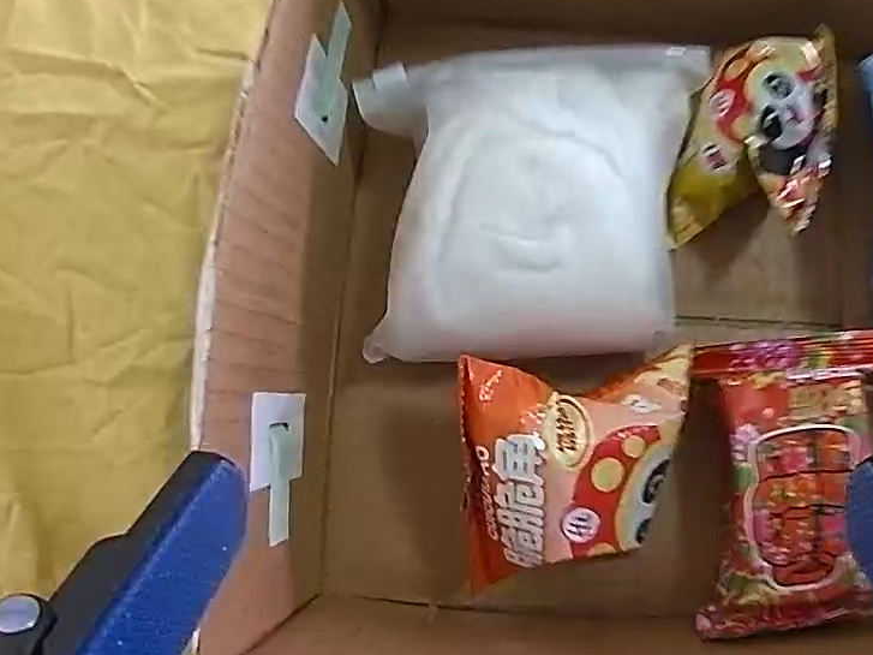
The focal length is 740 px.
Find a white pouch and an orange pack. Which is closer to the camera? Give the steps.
White pouch: at (533, 242), depth ~ 23.2 cm
Orange pack: at (567, 475), depth ~ 21.0 cm
Compare the depths: 21.0 < 23.2
Closer to the camera: orange pack
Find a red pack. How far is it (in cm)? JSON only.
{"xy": [793, 399], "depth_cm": 24.9}
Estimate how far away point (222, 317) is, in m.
0.18
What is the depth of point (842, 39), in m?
0.29
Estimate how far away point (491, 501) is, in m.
0.22
